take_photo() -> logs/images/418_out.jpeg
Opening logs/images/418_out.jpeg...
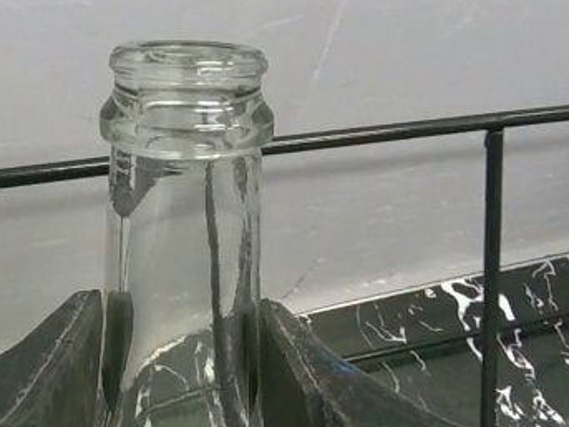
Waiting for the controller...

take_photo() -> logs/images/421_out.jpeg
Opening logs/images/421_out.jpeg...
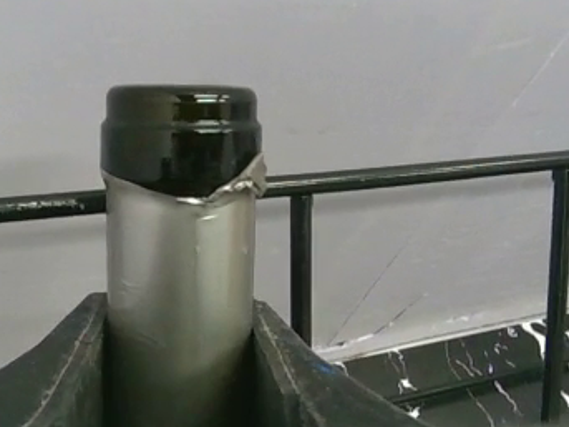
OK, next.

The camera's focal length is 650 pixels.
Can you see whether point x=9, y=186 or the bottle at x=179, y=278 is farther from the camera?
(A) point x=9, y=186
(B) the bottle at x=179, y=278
(A)

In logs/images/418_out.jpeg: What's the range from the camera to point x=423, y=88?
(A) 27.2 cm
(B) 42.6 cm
(A)

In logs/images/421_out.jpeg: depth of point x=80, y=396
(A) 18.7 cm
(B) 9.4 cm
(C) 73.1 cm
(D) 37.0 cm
(B)

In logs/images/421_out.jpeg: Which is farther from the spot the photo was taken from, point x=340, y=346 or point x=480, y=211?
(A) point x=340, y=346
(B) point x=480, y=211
(A)

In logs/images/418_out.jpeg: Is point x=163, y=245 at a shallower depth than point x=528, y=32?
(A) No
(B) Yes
(B)

